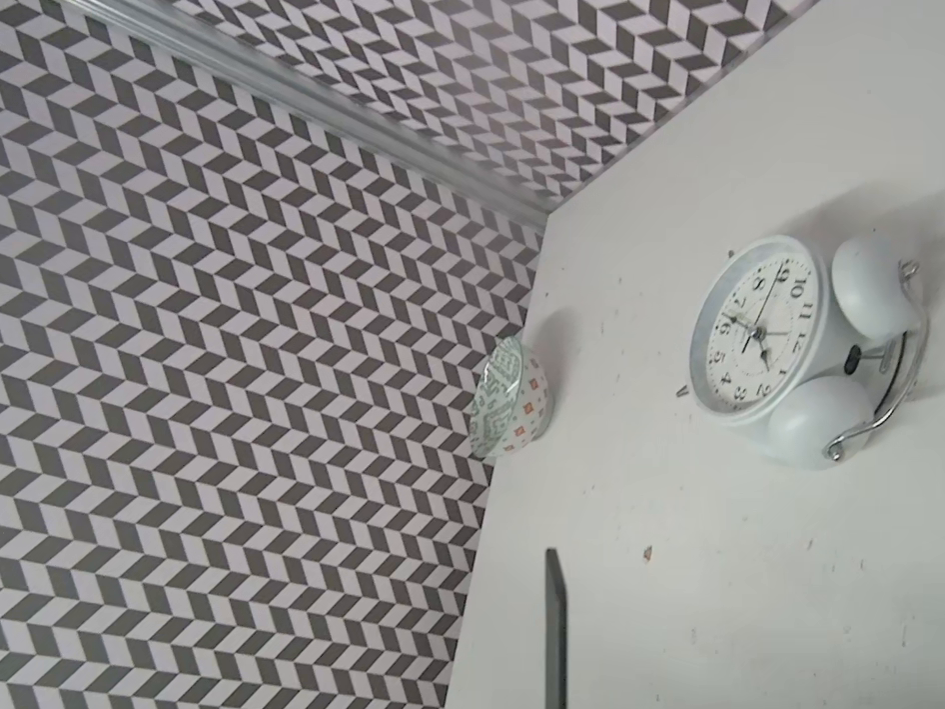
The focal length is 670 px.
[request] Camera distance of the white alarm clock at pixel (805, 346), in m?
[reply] It's roughly 0.316 metres from the lens.
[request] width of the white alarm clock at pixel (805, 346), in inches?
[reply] 4.5 inches wide.
